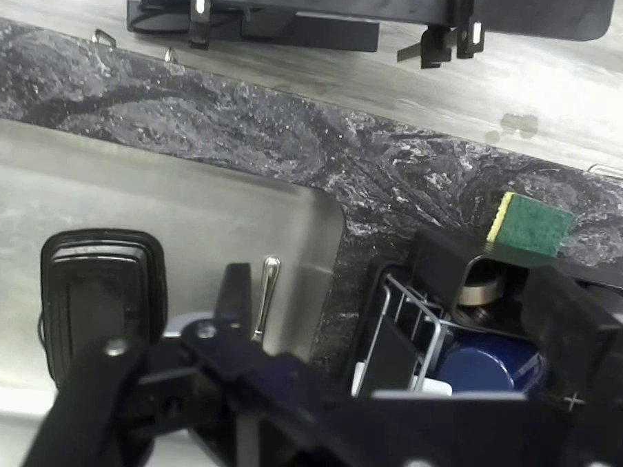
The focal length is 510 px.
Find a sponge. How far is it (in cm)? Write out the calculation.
Location: (532, 224)
Edge pixels: (496, 215), (562, 240)
Apparent size = √((562 - 496)² + (240 - 215)²) = 71 px
Physical size ≈ 8.1 cm
Depth = focal length · physical size / apparent size = 510 · 8.1 / 71 = 58.2 cm
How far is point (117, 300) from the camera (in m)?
0.61
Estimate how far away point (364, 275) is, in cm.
56.3
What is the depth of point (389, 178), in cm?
53.9
